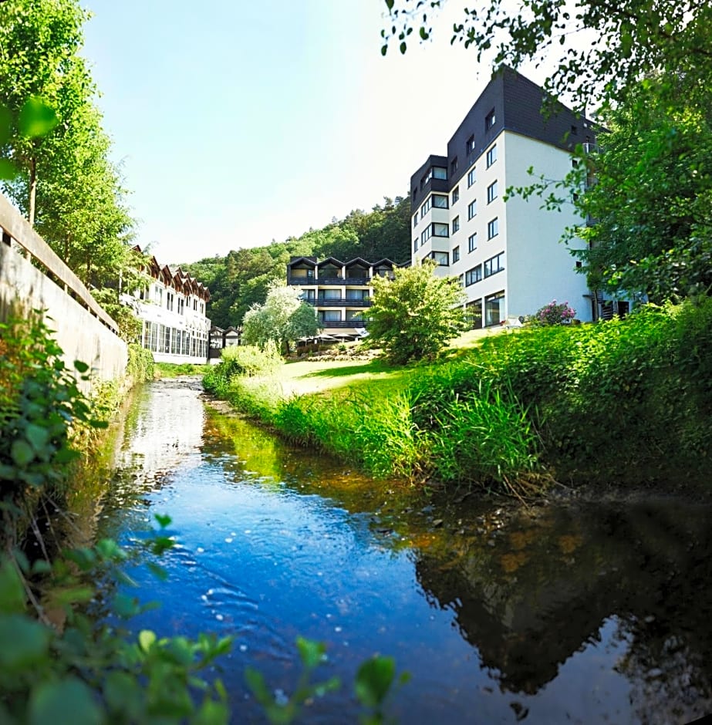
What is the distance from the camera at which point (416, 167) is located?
41.6 metres

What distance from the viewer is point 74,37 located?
13.4m

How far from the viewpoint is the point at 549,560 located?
3.81 meters

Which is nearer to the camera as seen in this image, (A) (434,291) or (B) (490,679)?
(B) (490,679)

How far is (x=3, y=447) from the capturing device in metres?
2.39

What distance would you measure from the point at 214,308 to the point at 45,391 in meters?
66.6

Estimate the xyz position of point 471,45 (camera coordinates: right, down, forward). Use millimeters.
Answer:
(1152, -3152, 4906)

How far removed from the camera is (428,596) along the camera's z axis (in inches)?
132

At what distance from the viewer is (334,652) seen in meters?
2.65

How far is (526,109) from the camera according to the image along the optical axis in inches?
1098

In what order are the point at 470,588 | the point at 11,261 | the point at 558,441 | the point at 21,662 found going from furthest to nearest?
1. the point at 558,441
2. the point at 11,261
3. the point at 470,588
4. the point at 21,662

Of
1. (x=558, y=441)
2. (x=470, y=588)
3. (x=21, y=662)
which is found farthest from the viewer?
(x=558, y=441)

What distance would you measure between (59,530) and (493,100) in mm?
31463

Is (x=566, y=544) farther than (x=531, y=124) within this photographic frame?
No

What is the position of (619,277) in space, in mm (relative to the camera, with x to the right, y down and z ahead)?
(2904, -938, 5426)

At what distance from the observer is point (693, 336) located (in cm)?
501

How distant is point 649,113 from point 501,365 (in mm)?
3180

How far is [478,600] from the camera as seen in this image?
328 cm

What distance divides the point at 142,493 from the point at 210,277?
69579mm

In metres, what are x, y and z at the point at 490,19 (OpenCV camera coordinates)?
(1.28, -3.27, 4.70)

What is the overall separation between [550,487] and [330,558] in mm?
2741

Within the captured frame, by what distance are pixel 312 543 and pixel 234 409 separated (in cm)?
1074

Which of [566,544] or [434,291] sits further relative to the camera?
[434,291]
